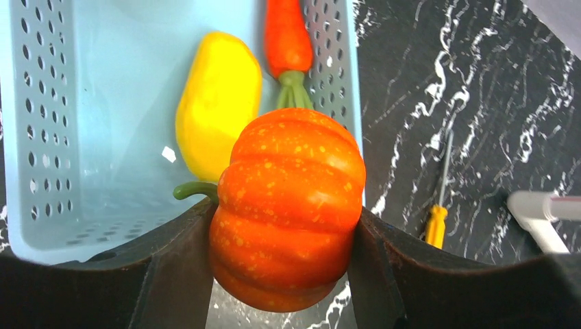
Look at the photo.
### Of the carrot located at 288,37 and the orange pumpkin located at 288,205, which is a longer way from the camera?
It would be the carrot.

